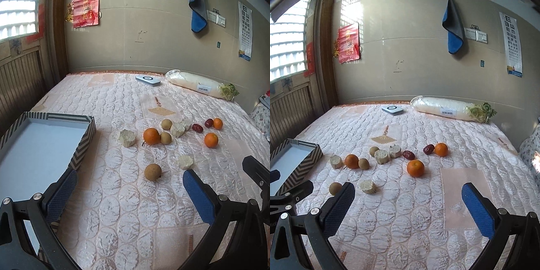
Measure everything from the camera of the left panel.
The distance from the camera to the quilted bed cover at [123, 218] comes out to 5.8 inches.
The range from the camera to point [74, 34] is 21.1 inches.
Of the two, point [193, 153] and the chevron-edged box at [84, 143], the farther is point [193, 153].
